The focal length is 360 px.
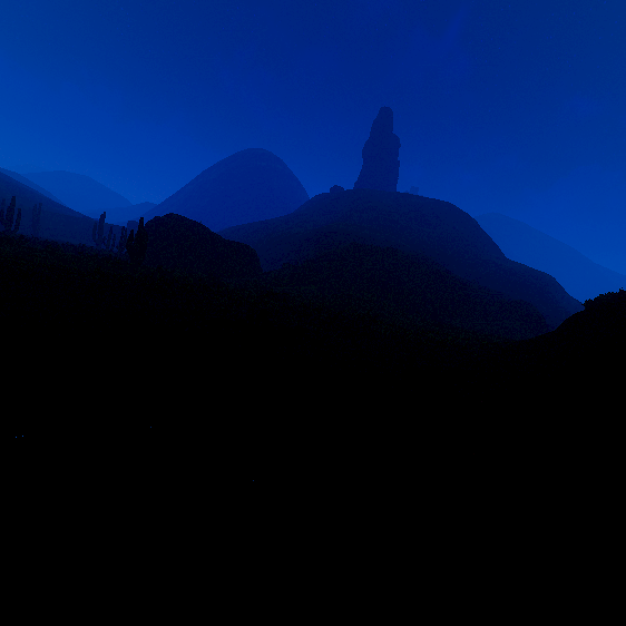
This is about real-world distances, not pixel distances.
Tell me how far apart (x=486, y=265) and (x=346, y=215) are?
2513cm

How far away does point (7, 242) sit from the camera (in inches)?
736

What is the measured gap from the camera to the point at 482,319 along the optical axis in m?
32.6

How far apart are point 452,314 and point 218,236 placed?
22.4 meters

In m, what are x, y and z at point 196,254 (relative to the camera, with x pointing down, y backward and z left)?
(-4.93, -29.59, 9.83)

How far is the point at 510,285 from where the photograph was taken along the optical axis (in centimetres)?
5379

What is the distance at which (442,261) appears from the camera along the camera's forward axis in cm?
5404

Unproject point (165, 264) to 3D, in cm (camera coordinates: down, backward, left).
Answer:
(-401, -2903, 1224)

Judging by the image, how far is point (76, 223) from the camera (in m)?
62.2

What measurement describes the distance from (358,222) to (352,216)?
2.63 metres

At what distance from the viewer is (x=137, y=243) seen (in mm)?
20336

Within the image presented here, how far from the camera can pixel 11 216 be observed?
3310 centimetres

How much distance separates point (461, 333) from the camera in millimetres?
20599

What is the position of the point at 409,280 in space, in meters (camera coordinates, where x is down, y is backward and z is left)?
(-3.20, -34.76, -9.30)

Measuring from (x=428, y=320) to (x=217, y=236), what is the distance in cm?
1865

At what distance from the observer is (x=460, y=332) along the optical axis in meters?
21.2

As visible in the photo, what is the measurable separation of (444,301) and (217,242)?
68.7ft

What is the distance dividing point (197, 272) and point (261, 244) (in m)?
29.9
